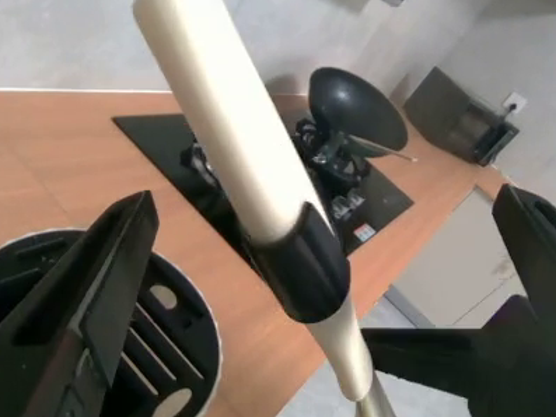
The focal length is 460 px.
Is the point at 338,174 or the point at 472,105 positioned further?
the point at 472,105

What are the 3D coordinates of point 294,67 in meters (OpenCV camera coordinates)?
(0.045, -0.375, 1.233)

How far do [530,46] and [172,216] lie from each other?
1.961m

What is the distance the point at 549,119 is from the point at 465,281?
32.12 inches

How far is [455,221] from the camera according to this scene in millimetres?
2005

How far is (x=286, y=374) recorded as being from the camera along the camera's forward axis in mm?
577

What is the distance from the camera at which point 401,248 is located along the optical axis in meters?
1.046

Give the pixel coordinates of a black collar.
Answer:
(303, 263)

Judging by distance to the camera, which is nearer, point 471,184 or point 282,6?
point 282,6

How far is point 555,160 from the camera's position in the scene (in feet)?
6.622

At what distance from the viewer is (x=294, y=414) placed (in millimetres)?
1556

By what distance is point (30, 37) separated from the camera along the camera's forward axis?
0.669 m

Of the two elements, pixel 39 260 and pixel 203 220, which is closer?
pixel 39 260

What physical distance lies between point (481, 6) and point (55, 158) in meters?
1.993

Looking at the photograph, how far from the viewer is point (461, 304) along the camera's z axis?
6.933ft

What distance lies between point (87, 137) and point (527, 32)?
6.561 feet

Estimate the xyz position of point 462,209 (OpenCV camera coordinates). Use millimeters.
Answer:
(808, 3, 1976)

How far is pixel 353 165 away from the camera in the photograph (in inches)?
43.82
